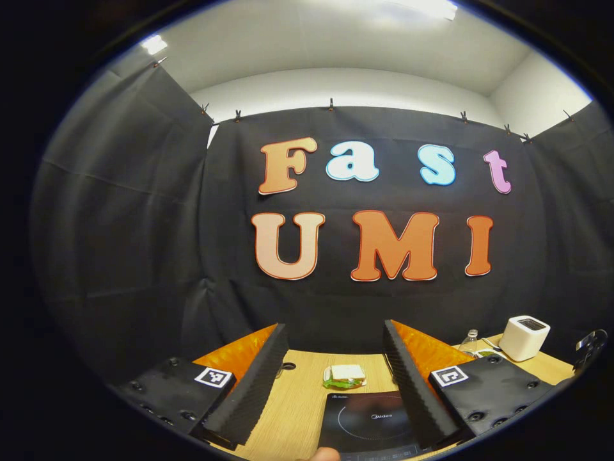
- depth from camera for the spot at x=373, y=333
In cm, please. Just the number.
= 72.8
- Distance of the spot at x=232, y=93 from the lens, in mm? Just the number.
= 1112
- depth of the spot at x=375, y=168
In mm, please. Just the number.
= 853
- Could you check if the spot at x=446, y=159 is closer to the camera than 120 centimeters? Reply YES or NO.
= YES
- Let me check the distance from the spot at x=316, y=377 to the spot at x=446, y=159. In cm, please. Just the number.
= 120.5
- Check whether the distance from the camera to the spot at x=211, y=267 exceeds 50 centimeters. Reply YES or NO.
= YES
